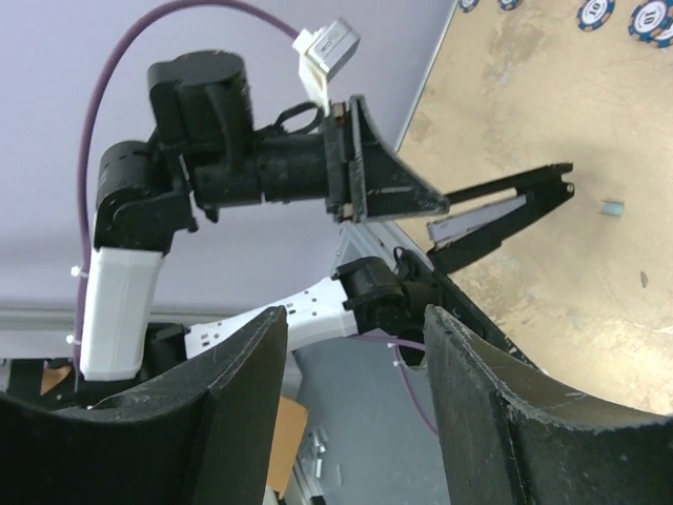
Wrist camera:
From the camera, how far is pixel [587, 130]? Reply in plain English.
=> Maybe 460mm.
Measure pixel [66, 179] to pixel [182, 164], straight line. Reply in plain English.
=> My estimate is 387mm.
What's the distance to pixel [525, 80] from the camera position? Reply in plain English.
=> Looks like 536mm.
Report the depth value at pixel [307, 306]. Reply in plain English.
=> Around 527mm.
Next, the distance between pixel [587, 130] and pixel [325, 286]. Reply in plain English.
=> It's about 330mm.
